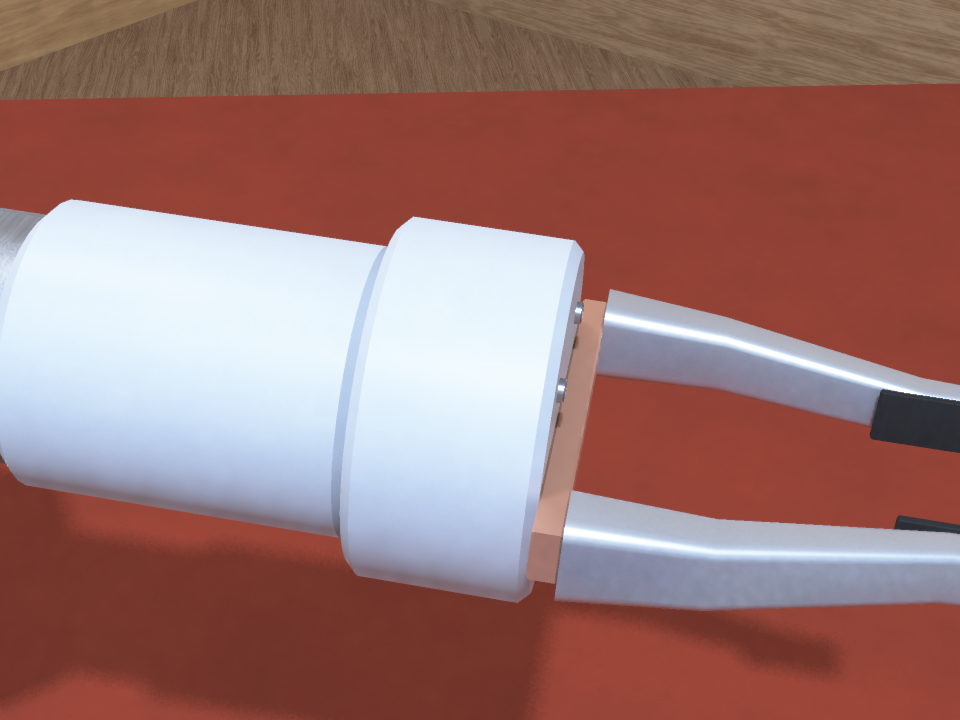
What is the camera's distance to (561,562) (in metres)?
0.291

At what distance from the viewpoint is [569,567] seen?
292 mm

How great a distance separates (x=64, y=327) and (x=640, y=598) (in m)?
0.125

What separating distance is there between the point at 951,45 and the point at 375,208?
192.4cm

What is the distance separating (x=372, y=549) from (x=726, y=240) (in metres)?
0.553

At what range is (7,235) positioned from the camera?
13.00 inches

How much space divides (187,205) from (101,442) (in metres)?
0.552

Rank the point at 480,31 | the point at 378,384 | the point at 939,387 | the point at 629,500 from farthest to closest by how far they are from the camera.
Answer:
the point at 480,31 > the point at 629,500 > the point at 939,387 > the point at 378,384

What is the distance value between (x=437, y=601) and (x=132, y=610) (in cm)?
11.1

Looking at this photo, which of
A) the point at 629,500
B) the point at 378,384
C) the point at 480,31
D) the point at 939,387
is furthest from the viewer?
the point at 480,31

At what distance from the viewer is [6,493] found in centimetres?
63.2

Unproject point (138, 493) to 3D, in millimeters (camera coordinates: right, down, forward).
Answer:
(-71, 28, 329)

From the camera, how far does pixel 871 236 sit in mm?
845

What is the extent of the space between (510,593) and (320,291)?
7.2 centimetres

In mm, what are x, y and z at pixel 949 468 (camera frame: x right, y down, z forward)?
(198, 46, 664)

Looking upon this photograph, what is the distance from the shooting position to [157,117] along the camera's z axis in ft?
3.133

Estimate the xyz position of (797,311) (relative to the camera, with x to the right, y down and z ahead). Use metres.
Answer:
(0.156, -0.024, 0.774)

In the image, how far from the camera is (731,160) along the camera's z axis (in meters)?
0.924

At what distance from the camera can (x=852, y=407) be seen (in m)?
0.357

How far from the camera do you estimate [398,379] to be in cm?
30.1

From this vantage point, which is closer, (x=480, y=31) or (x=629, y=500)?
(x=629, y=500)

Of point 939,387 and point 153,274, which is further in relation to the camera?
point 939,387

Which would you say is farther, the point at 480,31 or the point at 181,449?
the point at 480,31
